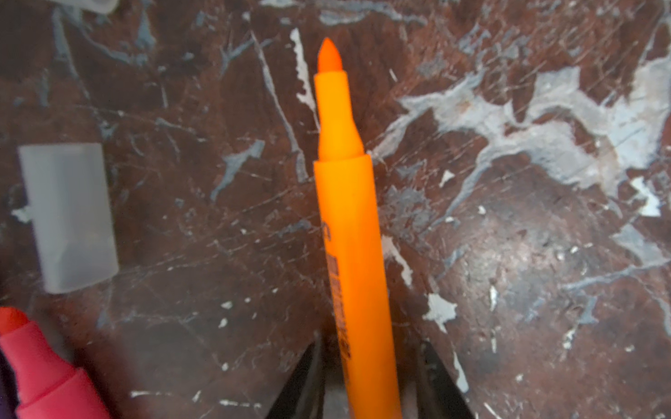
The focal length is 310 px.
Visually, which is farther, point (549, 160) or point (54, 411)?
point (54, 411)

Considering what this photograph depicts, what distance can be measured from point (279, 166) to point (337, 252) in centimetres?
2.9

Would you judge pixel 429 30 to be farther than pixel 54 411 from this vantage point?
No

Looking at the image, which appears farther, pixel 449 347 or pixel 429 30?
pixel 449 347

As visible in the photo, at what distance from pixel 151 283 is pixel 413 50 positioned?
0.331 ft

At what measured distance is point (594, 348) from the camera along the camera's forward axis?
0.090 m

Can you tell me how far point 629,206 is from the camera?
79 mm

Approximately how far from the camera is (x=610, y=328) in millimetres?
88

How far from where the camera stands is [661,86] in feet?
0.230

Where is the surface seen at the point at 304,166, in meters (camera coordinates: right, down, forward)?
(-0.008, -0.012, 0.088)

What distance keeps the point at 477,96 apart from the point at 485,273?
4.8cm

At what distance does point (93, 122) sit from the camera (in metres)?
0.093

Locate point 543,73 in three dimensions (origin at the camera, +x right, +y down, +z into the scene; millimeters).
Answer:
(55, -34, 73)

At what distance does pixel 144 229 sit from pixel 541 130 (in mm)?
118

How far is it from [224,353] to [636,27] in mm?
147

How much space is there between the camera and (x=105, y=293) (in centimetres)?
10.7

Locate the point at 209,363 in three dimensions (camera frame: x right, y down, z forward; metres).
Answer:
(-0.039, 0.046, 0.108)

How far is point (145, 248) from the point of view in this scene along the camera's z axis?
0.331ft

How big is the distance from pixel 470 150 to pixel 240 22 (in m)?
0.070

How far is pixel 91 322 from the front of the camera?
11.0cm

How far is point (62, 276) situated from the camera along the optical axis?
3.49 inches
